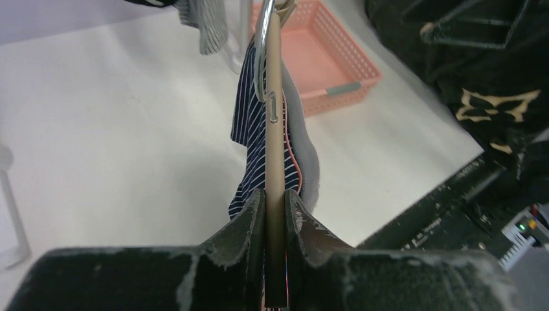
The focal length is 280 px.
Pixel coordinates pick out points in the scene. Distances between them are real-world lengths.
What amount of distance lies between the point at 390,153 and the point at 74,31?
2.415 feet

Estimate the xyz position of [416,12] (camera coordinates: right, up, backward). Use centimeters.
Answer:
(18.7, 19.5, -37.6)

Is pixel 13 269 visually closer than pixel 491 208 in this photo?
Yes

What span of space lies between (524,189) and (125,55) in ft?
2.687

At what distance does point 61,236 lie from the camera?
1.306 ft

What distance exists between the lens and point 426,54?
25.63 inches

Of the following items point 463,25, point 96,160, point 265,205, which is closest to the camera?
point 265,205

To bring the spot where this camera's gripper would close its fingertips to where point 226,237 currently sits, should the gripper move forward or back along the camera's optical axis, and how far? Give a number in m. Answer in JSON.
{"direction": "back", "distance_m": 0.065}

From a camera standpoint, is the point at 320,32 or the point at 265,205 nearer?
the point at 265,205

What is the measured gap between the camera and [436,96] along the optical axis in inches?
27.21

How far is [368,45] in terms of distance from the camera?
755 mm

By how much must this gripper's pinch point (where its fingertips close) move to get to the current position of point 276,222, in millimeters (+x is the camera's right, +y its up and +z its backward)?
(1, -4, 53)

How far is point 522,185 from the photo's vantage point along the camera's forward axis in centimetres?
48.3

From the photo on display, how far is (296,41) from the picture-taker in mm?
715

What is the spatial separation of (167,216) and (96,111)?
0.837ft

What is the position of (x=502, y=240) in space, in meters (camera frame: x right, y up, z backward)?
(0.408, -0.154, -0.505)

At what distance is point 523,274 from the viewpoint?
481mm

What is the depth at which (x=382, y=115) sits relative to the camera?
2.054 feet

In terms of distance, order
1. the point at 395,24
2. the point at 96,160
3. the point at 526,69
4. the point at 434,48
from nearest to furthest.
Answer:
the point at 96,160
the point at 526,69
the point at 434,48
the point at 395,24

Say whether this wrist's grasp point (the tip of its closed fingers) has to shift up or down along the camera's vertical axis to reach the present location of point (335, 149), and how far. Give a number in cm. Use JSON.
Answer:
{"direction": "up", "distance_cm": 3.1}

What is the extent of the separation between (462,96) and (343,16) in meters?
0.406

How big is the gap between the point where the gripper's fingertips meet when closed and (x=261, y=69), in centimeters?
8.4

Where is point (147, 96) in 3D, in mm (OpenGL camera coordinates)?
(-261, 118, -551)

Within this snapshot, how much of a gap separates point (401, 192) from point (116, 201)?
0.498 m

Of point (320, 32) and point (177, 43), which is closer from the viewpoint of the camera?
point (177, 43)

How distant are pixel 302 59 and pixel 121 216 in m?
0.513

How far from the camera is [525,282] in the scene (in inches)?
18.64
